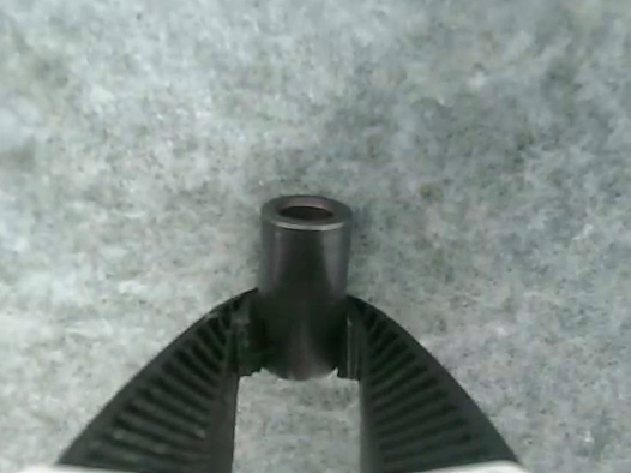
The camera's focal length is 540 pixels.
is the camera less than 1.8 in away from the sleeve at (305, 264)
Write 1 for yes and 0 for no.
0

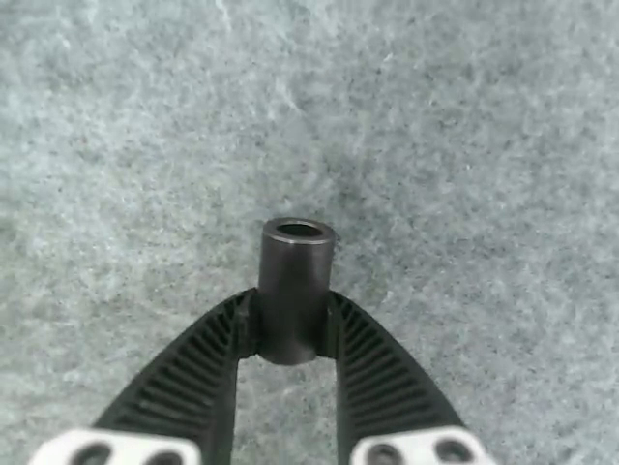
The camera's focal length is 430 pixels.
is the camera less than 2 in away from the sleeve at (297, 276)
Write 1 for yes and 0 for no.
0

